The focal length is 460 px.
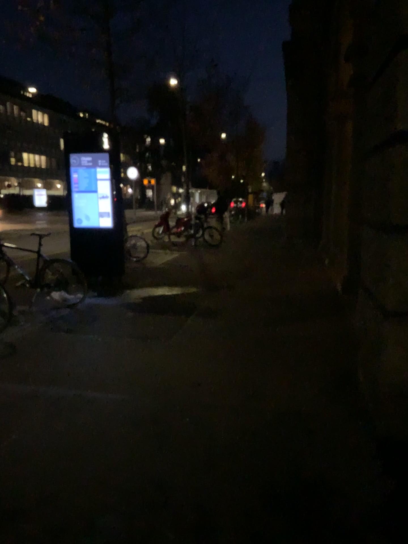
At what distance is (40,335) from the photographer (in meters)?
4.68

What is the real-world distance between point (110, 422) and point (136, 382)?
0.67 metres

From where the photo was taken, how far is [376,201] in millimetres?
3072

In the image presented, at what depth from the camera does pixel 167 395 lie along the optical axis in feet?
11.0

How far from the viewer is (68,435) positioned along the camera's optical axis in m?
2.76

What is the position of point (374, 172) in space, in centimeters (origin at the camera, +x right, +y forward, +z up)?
(113, 300, 62)

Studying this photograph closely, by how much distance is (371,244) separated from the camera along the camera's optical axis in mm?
3123

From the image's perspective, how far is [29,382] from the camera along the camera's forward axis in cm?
354

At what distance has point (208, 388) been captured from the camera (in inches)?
138

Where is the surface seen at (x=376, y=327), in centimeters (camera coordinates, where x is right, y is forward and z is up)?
(111, 293, -39)

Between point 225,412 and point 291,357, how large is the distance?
1261 millimetres

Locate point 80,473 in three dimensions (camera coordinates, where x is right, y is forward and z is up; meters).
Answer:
(-0.64, 2.39, -1.09)

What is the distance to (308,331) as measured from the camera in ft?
15.8

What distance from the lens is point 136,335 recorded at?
4.76 metres
